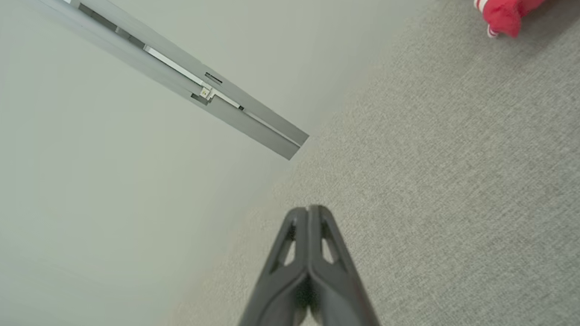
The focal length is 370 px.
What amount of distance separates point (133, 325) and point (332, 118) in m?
1.019

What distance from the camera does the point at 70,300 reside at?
1.041m

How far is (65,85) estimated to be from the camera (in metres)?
0.734

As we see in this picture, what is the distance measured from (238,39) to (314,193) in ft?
1.467

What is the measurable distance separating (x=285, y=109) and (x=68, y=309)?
89.5 cm

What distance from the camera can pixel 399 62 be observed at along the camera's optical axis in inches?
14.41

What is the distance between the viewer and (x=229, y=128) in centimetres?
80.0

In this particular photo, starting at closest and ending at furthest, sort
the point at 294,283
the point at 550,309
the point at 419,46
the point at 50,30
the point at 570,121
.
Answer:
the point at 294,283, the point at 550,309, the point at 570,121, the point at 419,46, the point at 50,30

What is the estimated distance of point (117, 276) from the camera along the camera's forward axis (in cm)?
100.5

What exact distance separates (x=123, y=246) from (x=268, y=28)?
2.168 feet

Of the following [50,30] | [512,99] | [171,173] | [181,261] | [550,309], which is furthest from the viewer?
[181,261]

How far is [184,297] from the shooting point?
22.33 inches

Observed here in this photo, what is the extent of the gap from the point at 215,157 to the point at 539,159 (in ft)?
2.331

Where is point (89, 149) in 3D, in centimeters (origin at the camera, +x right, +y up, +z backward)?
(-43.4, 2.8, -80.7)

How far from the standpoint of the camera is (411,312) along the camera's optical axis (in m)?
0.200

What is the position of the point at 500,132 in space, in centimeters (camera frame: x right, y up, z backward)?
(12.3, 1.8, -21.3)

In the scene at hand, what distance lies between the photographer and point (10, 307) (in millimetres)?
1045

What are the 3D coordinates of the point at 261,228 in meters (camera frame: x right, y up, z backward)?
(-0.034, -0.079, -0.436)

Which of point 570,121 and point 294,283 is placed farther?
point 570,121

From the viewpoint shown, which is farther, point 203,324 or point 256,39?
point 256,39

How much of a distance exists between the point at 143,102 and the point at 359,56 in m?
0.443

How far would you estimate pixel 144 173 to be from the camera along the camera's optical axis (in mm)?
845
